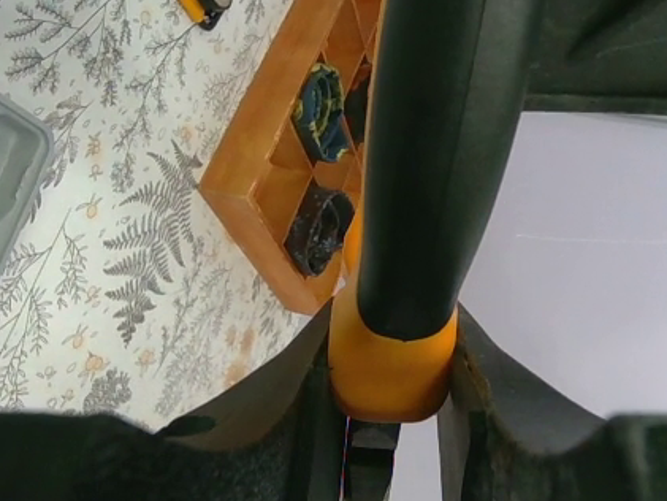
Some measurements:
Which has the larger distance to the camera, point (173, 130) or point (615, 298)? point (615, 298)
Depth estimate for point (146, 73), please. Report lengths in millimetres. 436 mm
Who's closer to the camera, point (504, 42) or point (254, 135)? point (504, 42)
Please compute the straight-line distance between point (335, 271) and point (254, 135). Report lengths in millimetres. 251 mm
camera to point (415, 256) distance pls
Report lengths in millimetres. 79 mm
